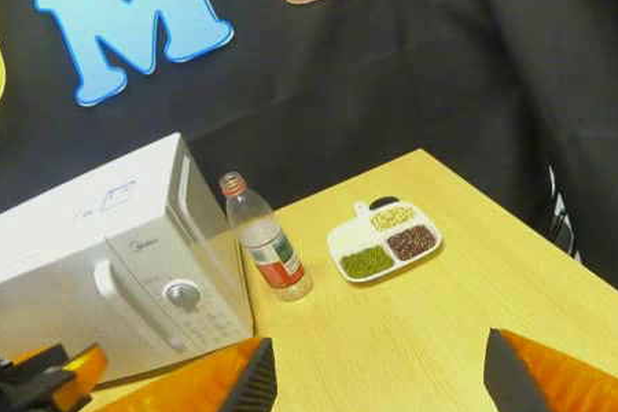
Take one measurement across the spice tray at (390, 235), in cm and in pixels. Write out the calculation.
Real size ≈ 15.4 cm
Opposite edges: (333, 257), (425, 215)
Size in pixels = sqrt((425 - 333)^2 + (257 - 215)^2) = 101 px
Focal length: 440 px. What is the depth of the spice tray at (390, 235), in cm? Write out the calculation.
Distance = focal length * real size / size in pixels = 440 * 15.4 / 101 = 67.1 cm
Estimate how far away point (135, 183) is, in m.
0.51
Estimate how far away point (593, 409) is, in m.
0.08
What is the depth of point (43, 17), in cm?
64.4
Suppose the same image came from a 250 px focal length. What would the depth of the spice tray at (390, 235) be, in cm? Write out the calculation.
Distance = focal length * real size / size in pixels = 250 * 15.4 / 101 = 38.1 cm
